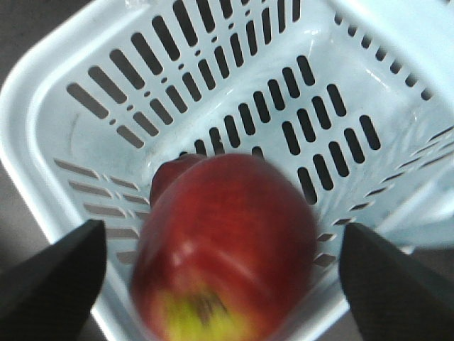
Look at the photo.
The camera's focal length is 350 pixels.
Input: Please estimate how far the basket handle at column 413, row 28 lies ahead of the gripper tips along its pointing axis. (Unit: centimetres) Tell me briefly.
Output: 4.0 cm from the fingertips.
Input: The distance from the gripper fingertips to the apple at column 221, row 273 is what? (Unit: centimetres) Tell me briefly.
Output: roughly 0.9 cm
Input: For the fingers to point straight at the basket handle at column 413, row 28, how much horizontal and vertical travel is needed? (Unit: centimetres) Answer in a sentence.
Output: Shift it 7.0 cm right and 6.9 cm up.
